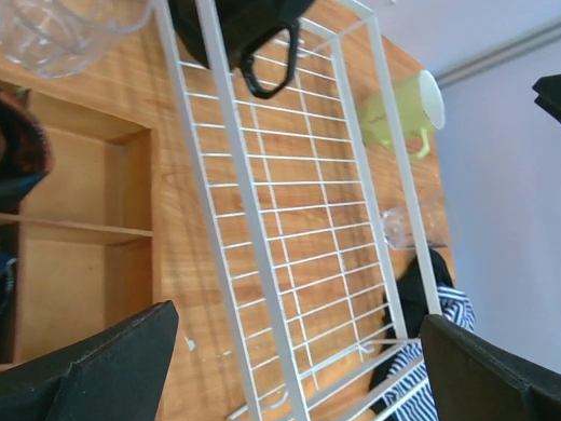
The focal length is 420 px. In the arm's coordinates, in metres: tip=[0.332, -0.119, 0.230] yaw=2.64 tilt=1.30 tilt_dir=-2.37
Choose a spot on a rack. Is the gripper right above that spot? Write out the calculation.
Rack: at (261, 239)
Spot straight below the gripper: (70, 347)
Gap right in the image ≈ 0.079 m
Gap up in the image ≈ 0.079 m
Image right, in the arm's axes = (cos(yaw), sin(yaw)) = (cos(2.64), sin(2.64)) = (-0.877, 0.481)
Image up, in the arm's axes = (-sin(yaw), cos(yaw)) = (-0.481, -0.877)
Move = gap right · image right + gap up · image up = 0.079 · (-0.877, 0.481) + 0.079 · (-0.481, -0.877) = (-0.107, -0.031) m
Target = tip + move = (0.332, -0.119) + (-0.107, -0.031) = (0.225, -0.150) m
Distance to move = √((-0.107)² + (-0.031)²) = 0.111 m
Lined up (within 0.02 m)? 0.111 ≥ 0.02, so no
